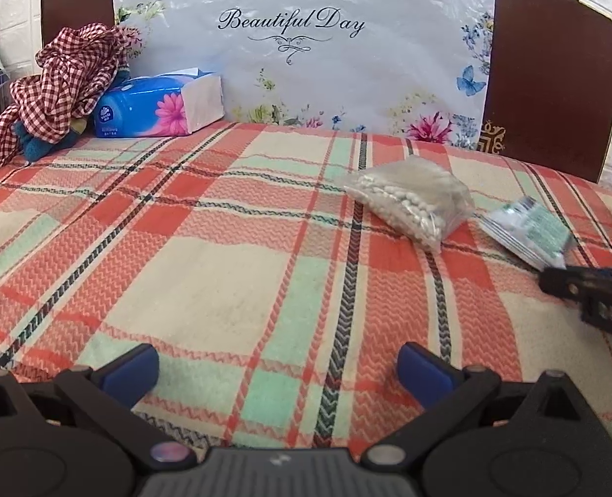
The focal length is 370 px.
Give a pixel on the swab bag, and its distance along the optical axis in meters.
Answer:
[410, 199], 0.221 meters

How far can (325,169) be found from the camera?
0.999ft

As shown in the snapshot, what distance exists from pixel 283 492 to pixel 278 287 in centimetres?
13.7

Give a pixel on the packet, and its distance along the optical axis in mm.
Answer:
(528, 231), 218 mm

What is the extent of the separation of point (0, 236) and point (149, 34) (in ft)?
1.084

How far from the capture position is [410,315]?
0.172m

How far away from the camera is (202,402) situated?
12.5 centimetres

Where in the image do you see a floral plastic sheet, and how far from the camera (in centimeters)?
(302, 38), 37.5 centimeters

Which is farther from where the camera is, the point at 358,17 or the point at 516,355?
the point at 358,17

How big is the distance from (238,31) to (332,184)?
252 millimetres

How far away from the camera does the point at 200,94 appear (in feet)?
1.222

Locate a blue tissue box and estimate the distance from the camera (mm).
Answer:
(160,109), 348 mm

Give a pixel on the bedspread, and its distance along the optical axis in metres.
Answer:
(189,258), 0.197 metres

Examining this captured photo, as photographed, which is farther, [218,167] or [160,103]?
[160,103]

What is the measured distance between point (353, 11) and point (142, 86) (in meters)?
0.252

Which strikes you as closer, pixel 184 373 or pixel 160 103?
pixel 184 373

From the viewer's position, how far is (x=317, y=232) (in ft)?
0.741

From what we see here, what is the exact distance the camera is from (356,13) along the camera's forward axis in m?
0.350

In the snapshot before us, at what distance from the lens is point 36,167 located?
30.0 centimetres

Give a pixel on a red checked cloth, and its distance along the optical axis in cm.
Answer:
(62, 82), 29.8 cm

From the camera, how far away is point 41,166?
30.7cm

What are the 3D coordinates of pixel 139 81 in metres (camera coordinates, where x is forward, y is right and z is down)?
(0.363, -0.190, -0.198)

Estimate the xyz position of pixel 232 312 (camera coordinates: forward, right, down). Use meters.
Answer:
(0.166, -0.034, 0.030)
